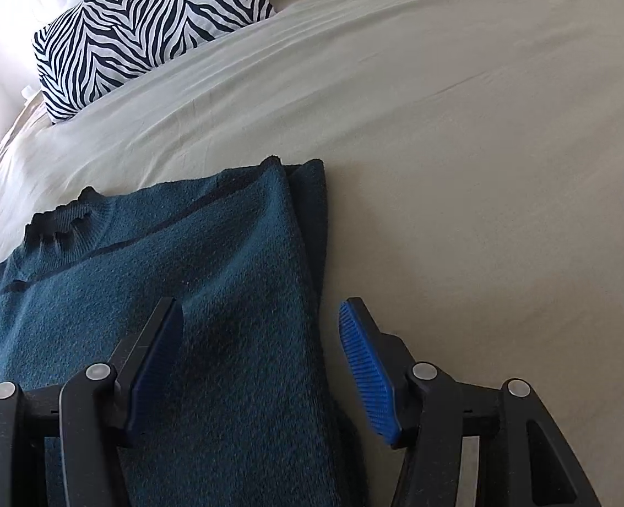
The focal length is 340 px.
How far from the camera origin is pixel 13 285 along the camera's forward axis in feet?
0.805

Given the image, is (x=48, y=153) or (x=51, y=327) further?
(x=48, y=153)

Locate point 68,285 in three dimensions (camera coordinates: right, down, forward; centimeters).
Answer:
(-18.8, 3.1, 21.7)

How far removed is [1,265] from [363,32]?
523mm

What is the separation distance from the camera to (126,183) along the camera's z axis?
30.7 centimetres

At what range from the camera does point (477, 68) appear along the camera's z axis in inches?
9.34

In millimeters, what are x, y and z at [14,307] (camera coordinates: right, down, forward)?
(-267, 61, 221)

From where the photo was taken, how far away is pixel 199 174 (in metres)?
0.271

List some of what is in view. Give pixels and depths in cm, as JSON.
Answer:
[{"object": "zebra-print pillow", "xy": [154, 22], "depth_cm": 51.3}]

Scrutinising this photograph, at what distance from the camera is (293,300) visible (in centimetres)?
15.6

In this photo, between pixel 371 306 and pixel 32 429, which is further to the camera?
pixel 371 306

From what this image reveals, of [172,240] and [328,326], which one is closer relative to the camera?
[328,326]

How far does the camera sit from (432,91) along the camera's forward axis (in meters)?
0.238

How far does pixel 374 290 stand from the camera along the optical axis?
169mm

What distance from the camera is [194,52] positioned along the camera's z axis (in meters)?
0.504

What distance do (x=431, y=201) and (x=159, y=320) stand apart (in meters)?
0.154

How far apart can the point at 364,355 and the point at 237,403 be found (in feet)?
0.222

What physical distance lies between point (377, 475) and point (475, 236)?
0.406 feet
